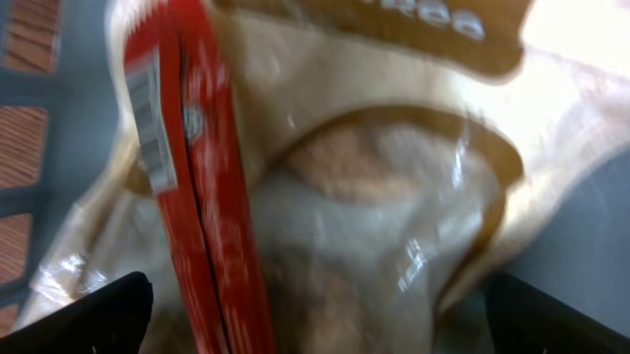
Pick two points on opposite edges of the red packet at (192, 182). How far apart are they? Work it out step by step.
Real size: about 2.2 cm
Endpoints: (154, 190), (243, 172)
Apparent size = sqrt((243 - 154)^2 + (190 - 172)^2) = 91 px
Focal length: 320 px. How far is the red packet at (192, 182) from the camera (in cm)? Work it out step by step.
Depth = focal length * real size / apparent size = 320 * 2.2 / 91 = 7.7 cm
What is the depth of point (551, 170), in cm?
8.0
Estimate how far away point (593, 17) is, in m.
0.070
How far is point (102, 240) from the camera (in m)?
0.100
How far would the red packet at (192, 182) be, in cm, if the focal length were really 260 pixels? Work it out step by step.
Depth = focal length * real size / apparent size = 260 * 2.2 / 91 = 6.3 cm
